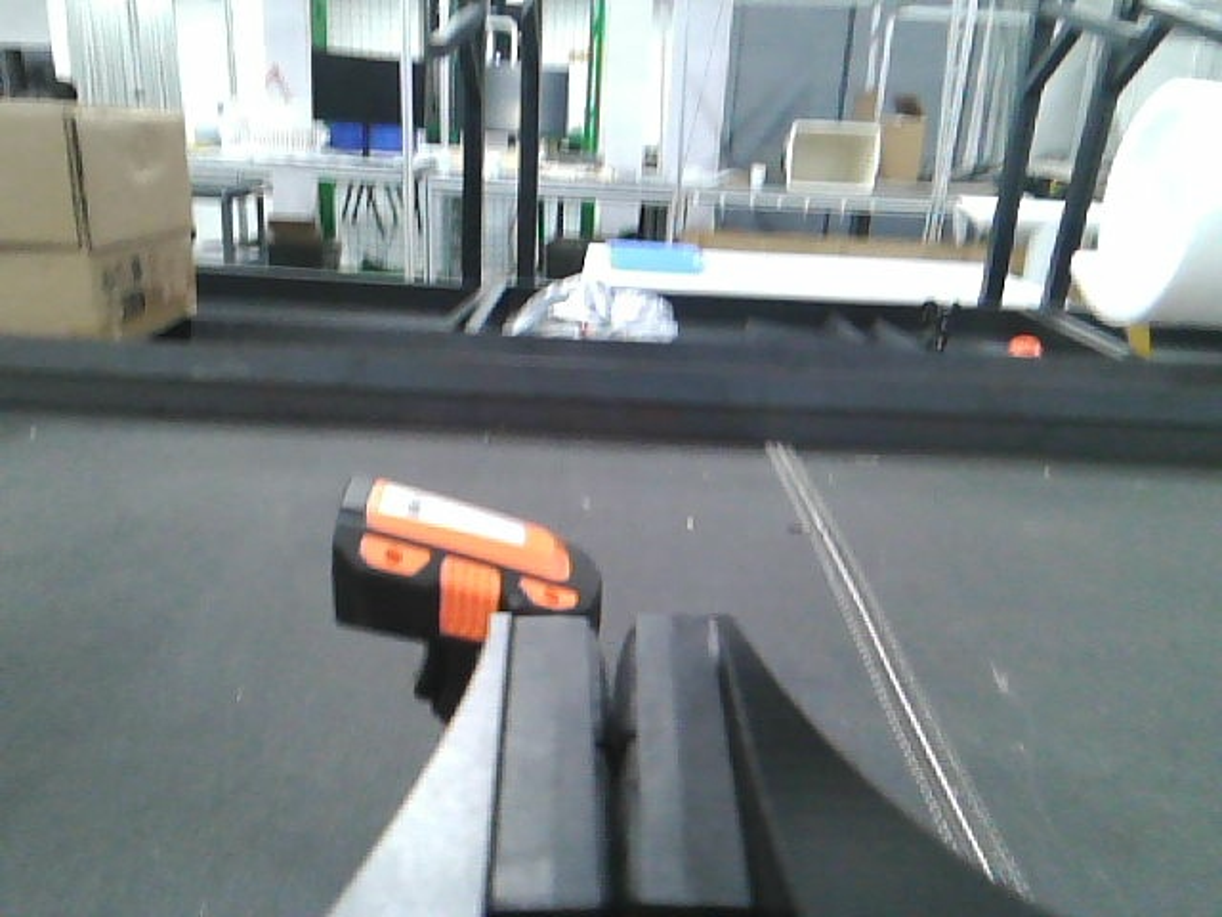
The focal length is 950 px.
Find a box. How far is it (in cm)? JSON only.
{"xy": [121, 291], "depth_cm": 104.4}
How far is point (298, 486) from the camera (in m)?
0.826
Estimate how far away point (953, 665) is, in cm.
60.2
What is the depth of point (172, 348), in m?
0.962
